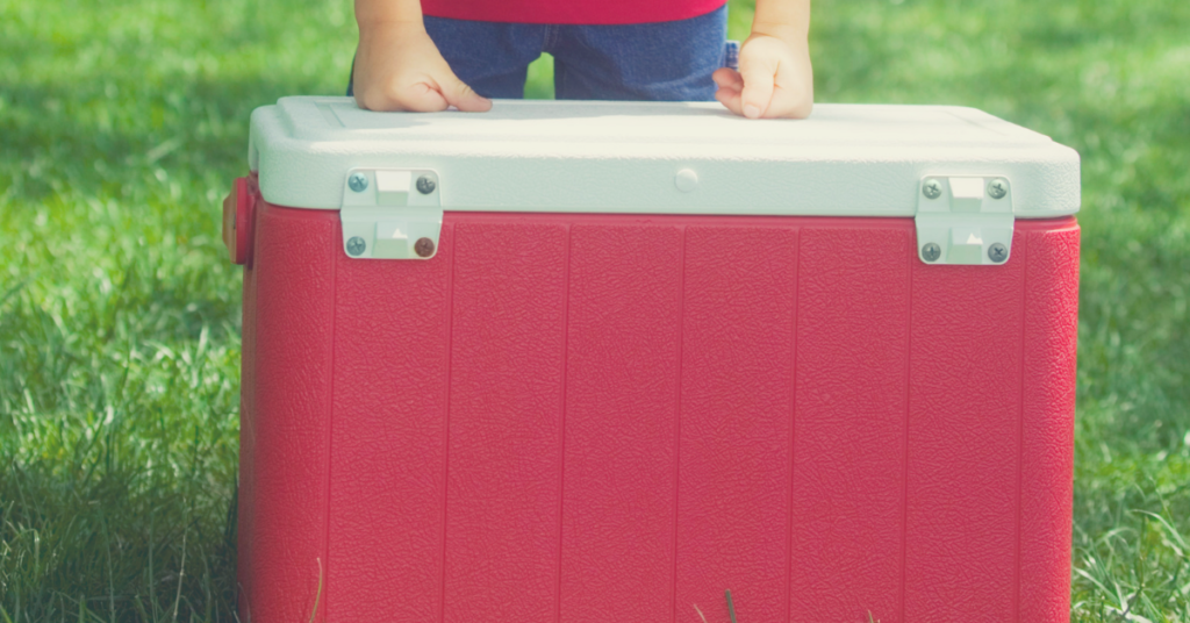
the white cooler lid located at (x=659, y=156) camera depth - 137.7 cm
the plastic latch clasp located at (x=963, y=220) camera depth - 139.0 cm
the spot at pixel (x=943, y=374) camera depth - 140.7 cm
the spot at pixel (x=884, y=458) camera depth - 141.5 cm
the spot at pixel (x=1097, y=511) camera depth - 182.2 cm
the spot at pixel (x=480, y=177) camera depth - 137.0 cm
